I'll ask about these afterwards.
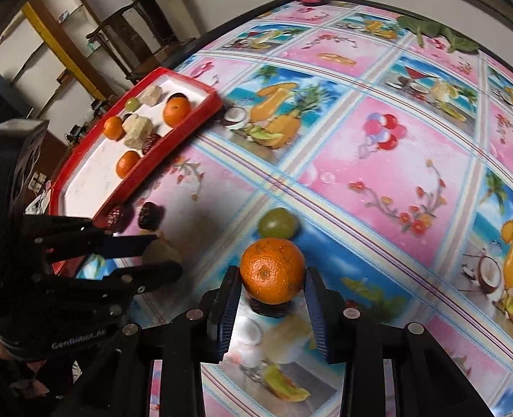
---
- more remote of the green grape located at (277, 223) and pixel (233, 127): Pixel (233, 127).
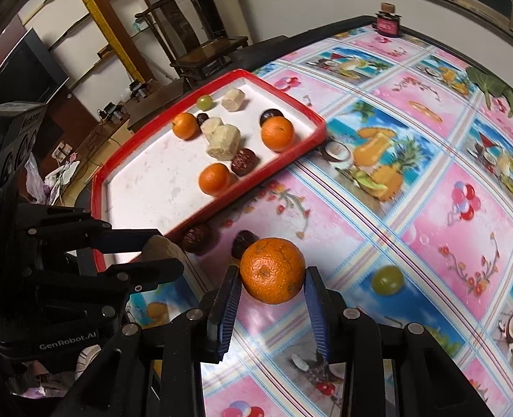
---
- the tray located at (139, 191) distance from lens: 10.8 in.
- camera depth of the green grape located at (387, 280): 5.4 in.
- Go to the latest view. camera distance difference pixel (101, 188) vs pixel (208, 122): 1.8 in.
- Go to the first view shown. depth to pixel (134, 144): 9.4 in.
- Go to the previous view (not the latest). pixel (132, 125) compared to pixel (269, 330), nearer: Pixel (269, 330).
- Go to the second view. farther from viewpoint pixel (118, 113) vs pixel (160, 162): Pixel (118, 113).
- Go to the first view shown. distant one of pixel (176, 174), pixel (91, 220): Pixel (176, 174).
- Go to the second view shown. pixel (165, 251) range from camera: 5.7 in.
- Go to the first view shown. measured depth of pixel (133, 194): 8.9 in.
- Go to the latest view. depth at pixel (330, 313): 2.9 in.
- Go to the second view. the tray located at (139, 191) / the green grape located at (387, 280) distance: 11.9 in.
